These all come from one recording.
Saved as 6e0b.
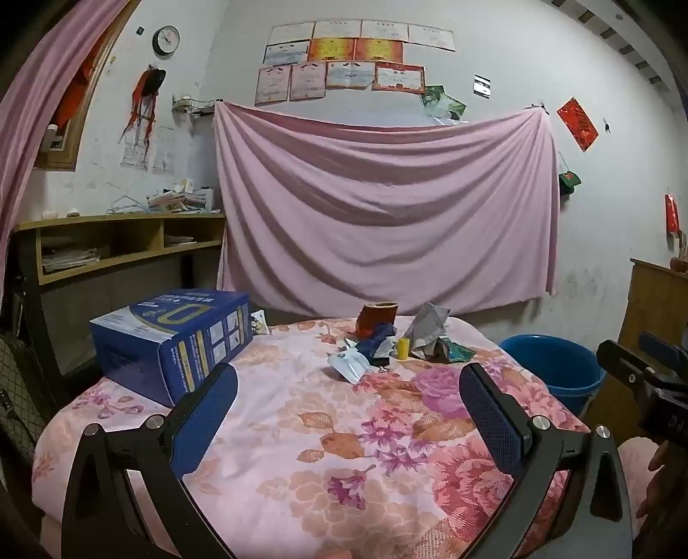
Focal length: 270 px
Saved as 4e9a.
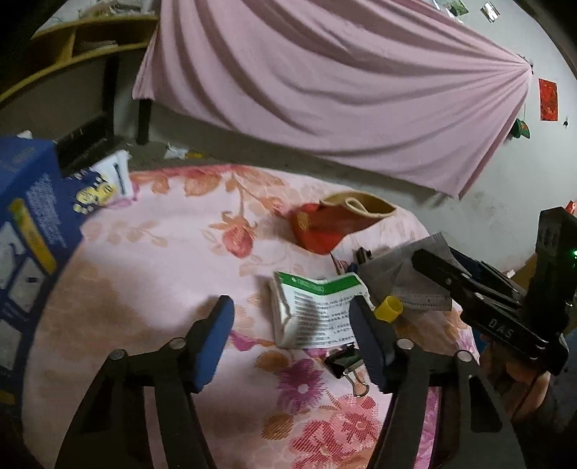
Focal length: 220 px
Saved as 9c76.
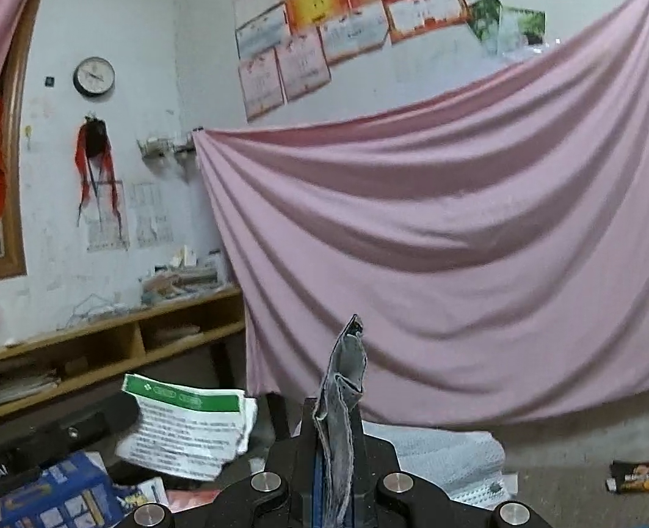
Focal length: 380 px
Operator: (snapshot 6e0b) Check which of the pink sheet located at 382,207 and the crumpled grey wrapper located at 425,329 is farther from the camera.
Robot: the pink sheet
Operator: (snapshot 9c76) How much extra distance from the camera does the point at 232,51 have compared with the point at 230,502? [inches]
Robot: about 54.1 inches
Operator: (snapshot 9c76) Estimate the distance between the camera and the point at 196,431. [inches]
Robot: about 6.6 inches
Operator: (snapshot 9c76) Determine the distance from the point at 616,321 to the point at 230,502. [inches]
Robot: about 40.8 inches
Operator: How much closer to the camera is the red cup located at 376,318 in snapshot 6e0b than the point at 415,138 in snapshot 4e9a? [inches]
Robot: 17.1 inches
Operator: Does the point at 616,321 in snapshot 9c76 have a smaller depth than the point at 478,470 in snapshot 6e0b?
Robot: no
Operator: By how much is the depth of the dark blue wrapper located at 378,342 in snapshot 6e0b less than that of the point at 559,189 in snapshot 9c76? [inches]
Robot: 20.0 inches
